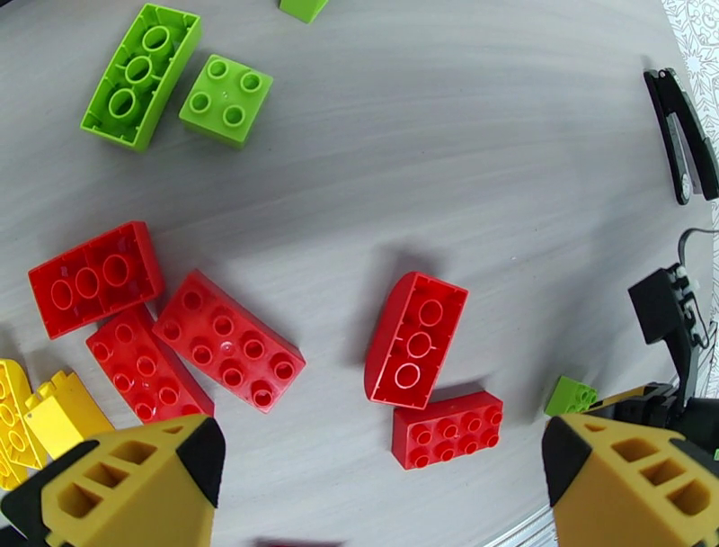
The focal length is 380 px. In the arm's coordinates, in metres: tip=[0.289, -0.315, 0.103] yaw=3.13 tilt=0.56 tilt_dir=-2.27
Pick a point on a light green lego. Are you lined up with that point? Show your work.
Light green lego: pixel (228, 94)
Spot straight below the gripper: (303, 356)
Error right in the picture ≈ -0.038 m
Error up in the picture ≈ 0.117 m
Picture right, in the arm's axes = (cos(yaw), sin(yaw)) = (cos(3.13), sin(3.13)) = (-1.000, 0.012)
Picture up, in the arm's axes = (-sin(yaw), cos(yaw)) = (-0.012, -1.000)
Move = error right · picture right + error up · picture up = -0.038 · (-1.000, 0.012) + 0.117 · (-0.012, -1.000) = (0.037, -0.117) m
Target = tip + move = (0.289, -0.315) + (0.037, -0.117) = (0.326, -0.432) m
Distance to move = √(0.037² + (-0.117)²) = 0.123 m
Lined up (within 0.02 m)? 0.123 ≥ 0.02, so no
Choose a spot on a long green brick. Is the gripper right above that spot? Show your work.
Long green brick: pixel (572, 396)
Spot straight below the gripper: (303, 356)
Error right in the picture ≈ 0.181 m
Error up in the picture ≈ -0.050 m
Picture right, in the arm's axes = (cos(yaw), sin(yaw)) = (cos(3.13), sin(3.13)) = (-1.000, 0.012)
Picture up, in the arm's axes = (-sin(yaw), cos(yaw)) = (-0.012, -1.000)
Move = error right · picture right + error up · picture up = 0.181 · (-1.000, 0.012) + (-0.050) · (-0.012, -1.000) = (-0.180, 0.052) m
Target = tip + move = (0.289, -0.315) + (-0.180, 0.052) = (0.109, -0.263) m
Distance to move = √((-0.180)² + 0.052²) = 0.187 m
Lined up (within 0.02 m)? 0.187 ≥ 0.02, so no
